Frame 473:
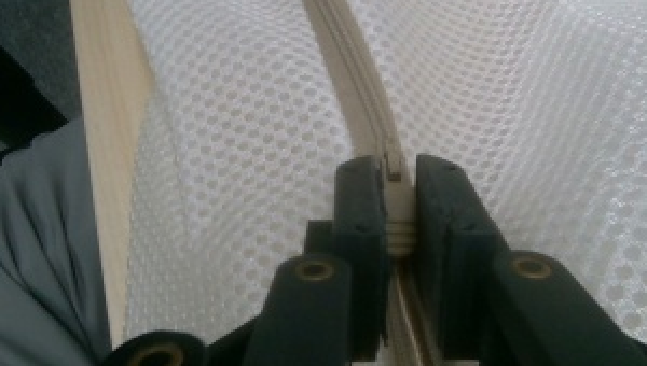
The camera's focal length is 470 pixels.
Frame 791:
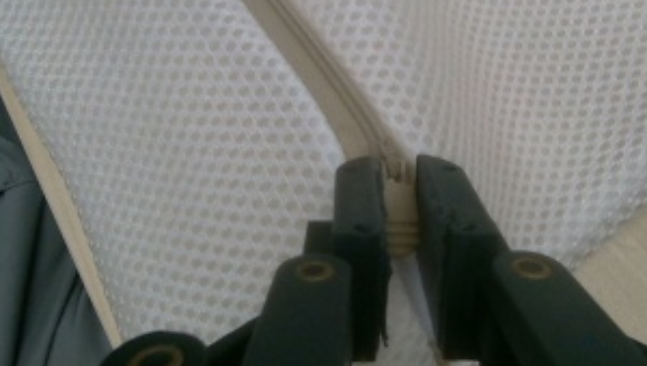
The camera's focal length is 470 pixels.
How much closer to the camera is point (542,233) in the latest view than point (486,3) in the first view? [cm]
4
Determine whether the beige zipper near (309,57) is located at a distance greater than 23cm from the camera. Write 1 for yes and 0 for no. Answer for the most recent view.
0
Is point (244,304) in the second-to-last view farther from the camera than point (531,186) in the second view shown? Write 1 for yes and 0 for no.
0
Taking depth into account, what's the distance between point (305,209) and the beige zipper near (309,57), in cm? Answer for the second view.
4
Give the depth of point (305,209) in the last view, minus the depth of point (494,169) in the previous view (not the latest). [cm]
-2
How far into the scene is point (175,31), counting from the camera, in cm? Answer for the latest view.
13
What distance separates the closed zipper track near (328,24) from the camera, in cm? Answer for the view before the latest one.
13
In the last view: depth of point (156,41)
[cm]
13
